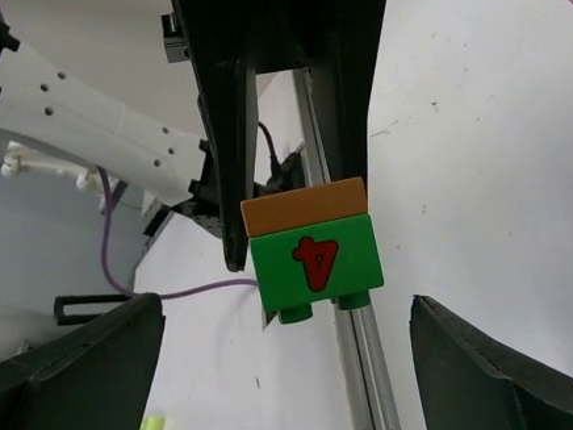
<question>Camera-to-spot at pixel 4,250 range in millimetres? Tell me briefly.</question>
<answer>Maybe 2515 millimetres.</answer>
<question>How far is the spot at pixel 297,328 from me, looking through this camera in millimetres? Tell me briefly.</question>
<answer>Depth: 540 millimetres.</answer>
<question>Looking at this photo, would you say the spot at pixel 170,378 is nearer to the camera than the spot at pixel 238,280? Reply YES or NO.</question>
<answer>NO</answer>
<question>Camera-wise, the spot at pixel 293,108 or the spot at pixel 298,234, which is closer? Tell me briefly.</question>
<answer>Pretty sure it's the spot at pixel 298,234.</answer>
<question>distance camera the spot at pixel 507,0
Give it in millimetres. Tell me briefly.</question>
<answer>The camera is 442 millimetres from the spot at pixel 507,0.</answer>
